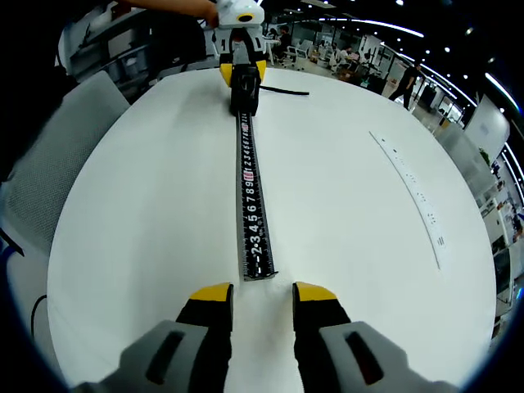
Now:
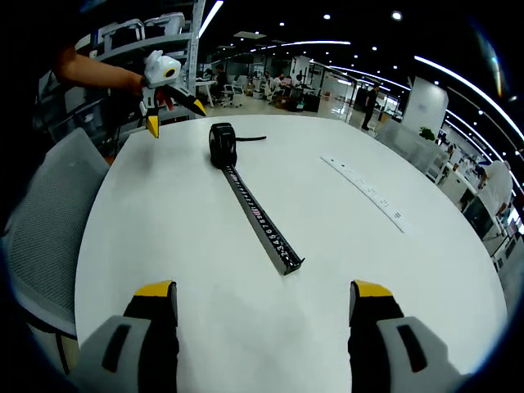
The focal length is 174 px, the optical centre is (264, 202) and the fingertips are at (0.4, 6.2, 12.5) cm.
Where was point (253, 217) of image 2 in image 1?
[240, 181]
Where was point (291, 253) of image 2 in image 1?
[266, 254]
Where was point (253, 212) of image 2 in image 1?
[243, 175]
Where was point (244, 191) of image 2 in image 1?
[248, 145]
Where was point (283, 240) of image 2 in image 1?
[265, 229]
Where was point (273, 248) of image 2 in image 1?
[244, 237]
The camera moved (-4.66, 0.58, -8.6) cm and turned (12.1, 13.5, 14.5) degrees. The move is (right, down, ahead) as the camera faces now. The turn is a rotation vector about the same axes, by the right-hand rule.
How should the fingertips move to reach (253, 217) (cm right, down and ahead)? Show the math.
Same point in image 1: (240, 181)
Lens distortion: small
Corrected for the turn = (240, 181) rotated by (-12.1, -13.5, -14.5) degrees = (196, 230)
Parallax in x = 196 - 253 = -57 px
Pixels from centre = 196 - 264 = -68 px
Depth = (focal length × move right - pixels from centre × move ahead) / parallax = (174 × (-4.66) - (-68) × (-8.6)) / (-57) = (-810.84 - 584.8) / (-57) = -1395.64 / (-57) = 24.5 cm
Right of the camera = (x - centre x) × depth / focal length = (253 - 264) × 24.5 / 174 = -1.5 cm
Down from the camera = (y - centre y) × depth / focal length = (217 - 202) × 24.5 / 174 = 2.1 cm
From the fingertips = (right, down, depth) - fingertips = (-1.5, 2.1, 24.5) - (0.4, 6.2, 12.5) = (-1.9, -4.1, 12.0) cm
If I closed now, would that point be between the fingertips? no
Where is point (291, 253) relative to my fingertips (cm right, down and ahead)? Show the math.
Same point in image 1: (266, 254)
Lens distortion: small
Corrected for the turn = (266, 254) rotated by (-12.1, -13.5, -14.5) degrees = (243, 301)
Parallax in x = 243 - 291 = -48 px
Pixels from centre = 243 - 264 = -21 px
Depth = (focal length × move right - pixels from centre × move ahead) / parallax = (174 × (-4.66) - (-21) × (-8.6)) / (-48) = (-810.84 - 180.6) / (-48) = -991.44 / (-48) = 20.7 cm
Right of the camera ≈ 3.3 cm
Down from the camera ≈ 6.3 cm
From the fingertips = (right, down, depth) - fingertips = (3.3, 6.3, 20.7) - (0.4, 6.2, 12.5) = (2.9, 0.1, 8.2) cm
If I closed now, would that point be between the fingertips? no
